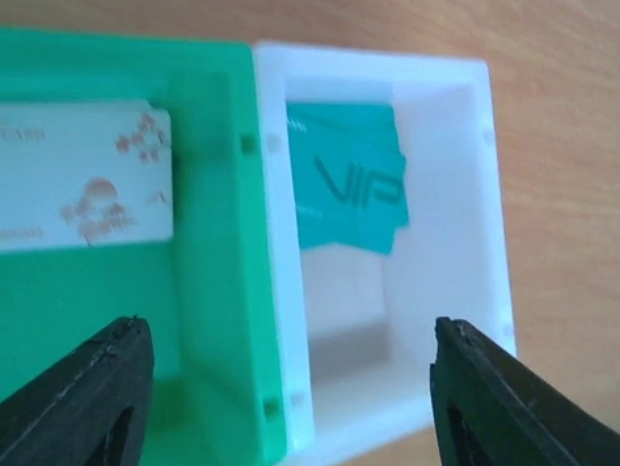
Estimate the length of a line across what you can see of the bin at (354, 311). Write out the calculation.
Actual span ≈ 17.7 cm
Edges: (378, 53), (394, 439)
Apparent span = sqrt((394 - 378)^2 + (439 - 53)^2) = 386 px
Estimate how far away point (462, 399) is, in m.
0.084
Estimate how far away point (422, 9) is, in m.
0.328
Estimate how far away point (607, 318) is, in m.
0.402
